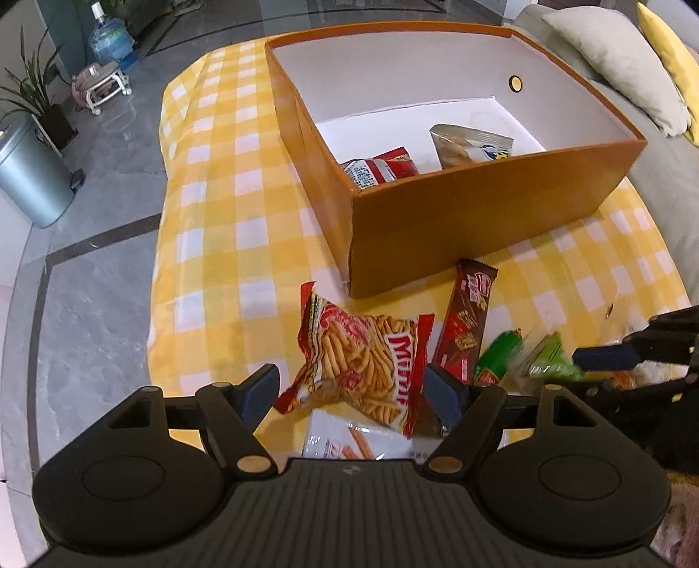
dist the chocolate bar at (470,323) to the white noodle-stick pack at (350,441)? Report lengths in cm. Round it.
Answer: 11cm
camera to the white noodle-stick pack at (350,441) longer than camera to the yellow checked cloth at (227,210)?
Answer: No
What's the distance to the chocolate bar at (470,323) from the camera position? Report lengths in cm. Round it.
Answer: 21cm
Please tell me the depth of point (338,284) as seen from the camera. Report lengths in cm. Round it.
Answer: 24cm
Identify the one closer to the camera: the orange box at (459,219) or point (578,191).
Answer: The orange box at (459,219)
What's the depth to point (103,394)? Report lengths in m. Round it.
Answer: 0.57m
